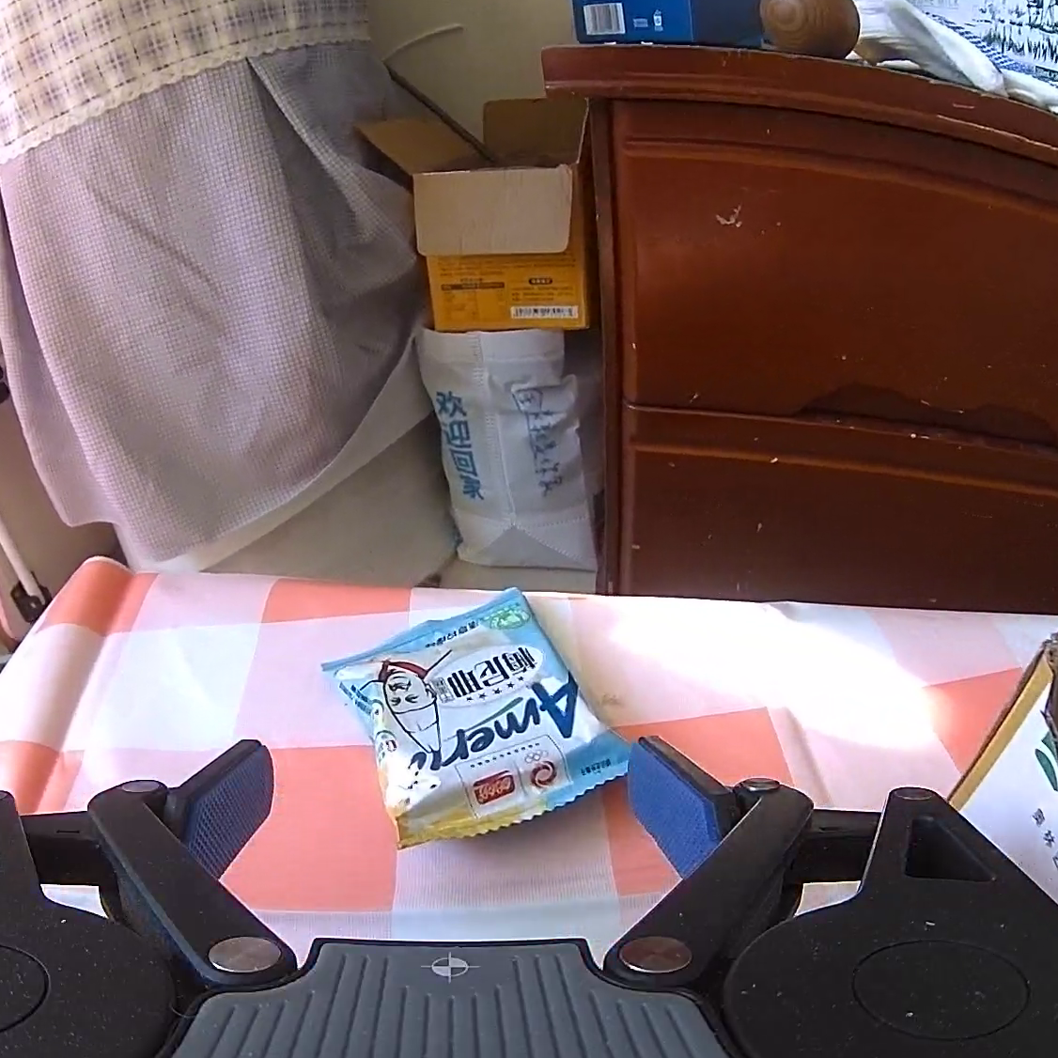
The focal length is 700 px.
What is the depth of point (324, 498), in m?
0.628
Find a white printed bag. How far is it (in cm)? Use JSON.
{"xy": [508, 458], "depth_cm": 62.2}
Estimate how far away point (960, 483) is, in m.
0.376
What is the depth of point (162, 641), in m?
0.251
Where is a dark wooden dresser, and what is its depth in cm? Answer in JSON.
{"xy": [894, 326], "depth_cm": 32.9}
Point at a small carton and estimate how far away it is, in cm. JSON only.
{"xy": [508, 241], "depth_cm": 47.7}
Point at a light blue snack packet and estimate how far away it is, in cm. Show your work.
Location: (475, 730)
Edge pixels: (376, 765), (573, 676)
Size in pixels = sqrt((573 - 376)^2 + (765 - 676)^2) = 216 px
Physical size: about 6.1 cm
Depth = focal length * physical size / size in pixels = 700 * 6.1 / 216 = 19.8 cm
